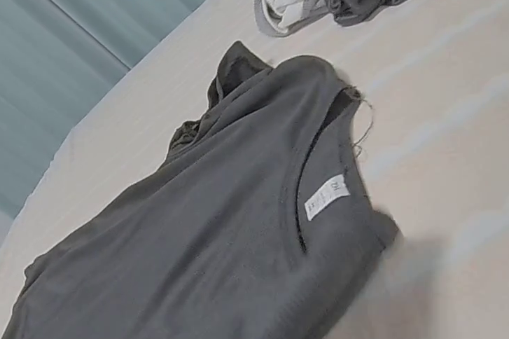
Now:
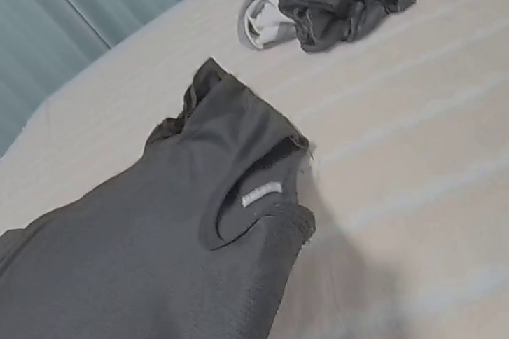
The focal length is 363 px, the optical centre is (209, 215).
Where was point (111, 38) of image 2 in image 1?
[130, 58]
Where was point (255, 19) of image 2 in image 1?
[275, 0]
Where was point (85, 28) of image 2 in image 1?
[103, 53]
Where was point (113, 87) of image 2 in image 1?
[132, 106]
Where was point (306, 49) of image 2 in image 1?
[341, 21]
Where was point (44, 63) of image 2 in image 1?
[67, 93]
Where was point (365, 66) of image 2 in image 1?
[423, 26]
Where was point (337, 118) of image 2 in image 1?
[403, 94]
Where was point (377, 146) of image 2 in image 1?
[471, 124]
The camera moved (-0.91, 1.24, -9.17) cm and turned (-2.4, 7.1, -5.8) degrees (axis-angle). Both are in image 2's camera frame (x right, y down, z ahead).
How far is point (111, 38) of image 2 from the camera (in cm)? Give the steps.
In image 1: (130, 58)
Lens distortion: too large to triangulate
Estimated depth ≈ 168.5 cm
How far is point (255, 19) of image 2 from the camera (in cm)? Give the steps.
In image 1: (275, 0)
Lens distortion: too large to triangulate
Estimated depth ≈ 50.2 cm
